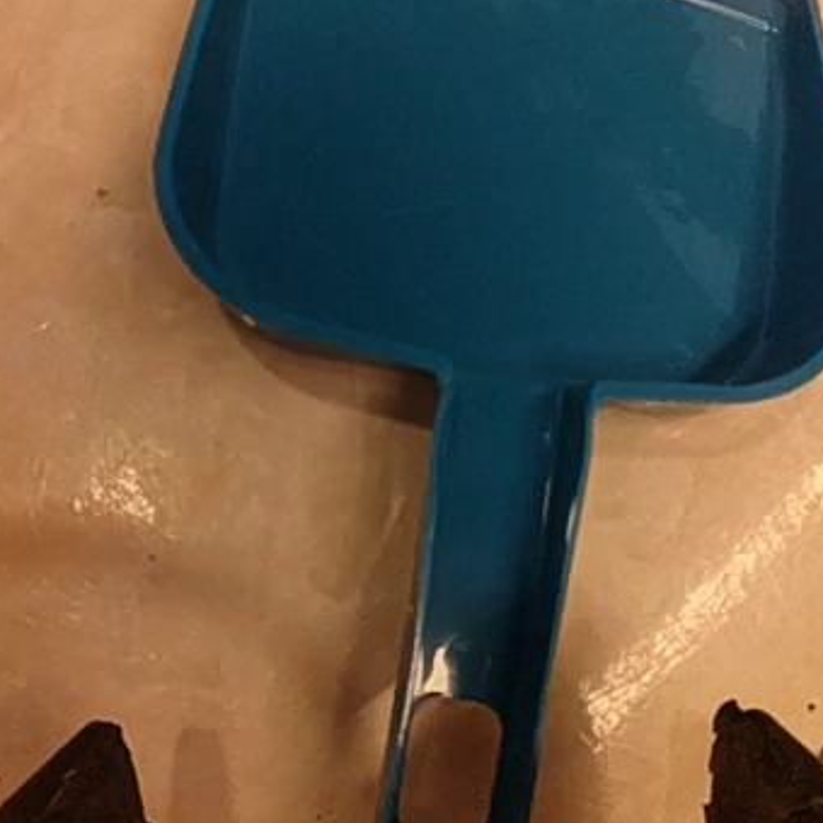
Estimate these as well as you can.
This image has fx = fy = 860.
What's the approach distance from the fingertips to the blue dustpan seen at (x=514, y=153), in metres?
Around 0.088 metres forward.
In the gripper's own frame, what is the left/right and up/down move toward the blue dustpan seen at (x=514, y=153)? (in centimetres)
It's 1.7 centimetres right and 5.1 centimetres up in the gripper's frame.
